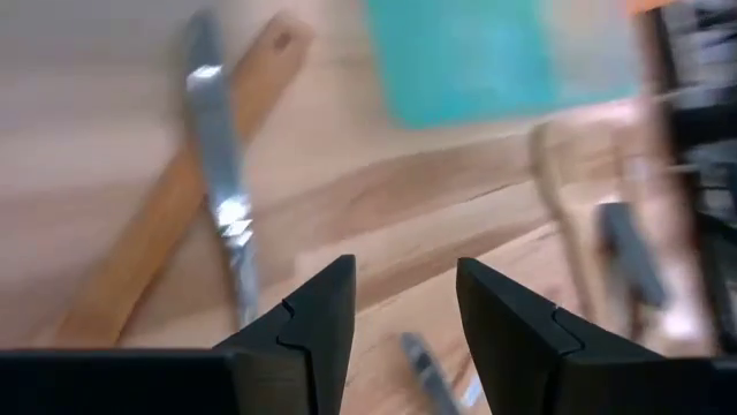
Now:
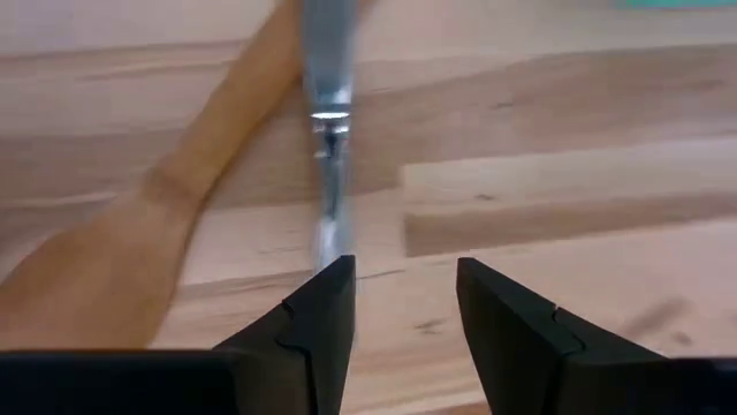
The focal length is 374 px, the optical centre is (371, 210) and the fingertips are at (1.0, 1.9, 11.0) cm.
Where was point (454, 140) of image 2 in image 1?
[328, 229]
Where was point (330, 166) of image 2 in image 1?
[243, 265]
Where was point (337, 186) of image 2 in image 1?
[250, 280]
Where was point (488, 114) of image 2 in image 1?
[349, 207]
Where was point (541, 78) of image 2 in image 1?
[378, 176]
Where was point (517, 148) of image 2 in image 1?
[373, 225]
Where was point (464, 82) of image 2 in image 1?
[327, 187]
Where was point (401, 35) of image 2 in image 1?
[276, 162]
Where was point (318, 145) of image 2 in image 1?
[229, 252]
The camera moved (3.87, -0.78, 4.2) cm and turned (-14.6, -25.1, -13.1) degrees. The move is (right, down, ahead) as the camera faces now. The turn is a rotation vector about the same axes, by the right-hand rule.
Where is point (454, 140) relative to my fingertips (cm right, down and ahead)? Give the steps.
Same point in image 1: (328, 229)
Lens distortion: small
Corrected for the turn = (328, 229) rotated by (14.6, 25.1, 13.1) degrees = (505, 139)
Disparity in x = 505 - 454 = 51 px
Pixels from centre = 505 - 371 = 134 px
Depth = (focal length * move right - pixels from centre * move ahead) / disparity = (374 * 3.87 - 134 * 4.2) / 51 = (1447.38 - 562.8) / 51 = 884.58 / 51 = 17.3 cm
Right of the camera = (x - centre x) * depth / focal length = (454 - 371) * 17.3 / 374 = 3.8 cm
Down from the camera = (y - centre y) * depth / focal length = (140 - 210) * 17.3 / 374 = -3.2 cm
Offset = (right, down, depth) - fingertips = (3.8, -3.2, 17.3) - (1.0, 1.9, 11.0) = (2.8, -5.1, 6.3) cm
Between the fingers? no
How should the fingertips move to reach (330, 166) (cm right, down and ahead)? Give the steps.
Same point in image 1: (243, 265)
Lens distortion: small
Corrected for the turn = (243, 265) rotated by (14.6, 25.1, 13.1) degrees = (413, 158)
Disparity in x = 413 - 330 = 83 px
Pixels from centre = 413 - 371 = 42 px
Depth = (focal length * move right - pixels from centre * move ahead) / disparity = (374 * 3.87 - 42 * 4.2) / 83 = (1447.38 - 176.4) / 83 = 1270.98 / 83 = 15.3 cm
Right of the camera = (x - centre x) * depth / focal length = (330 - 371) * 15.3 / 374 = -1.7 cm
Down from the camera = (y - centre y) * depth / focal length = (166 - 210) * 15.3 / 374 = -1.8 cm
Offset = (right, down, depth) - fingertips = (-1.7, -1.8, 15.3) - (1.0, 1.9, 11.0) = (-2.7, -3.7, 4.3) cm
Between the fingers? no
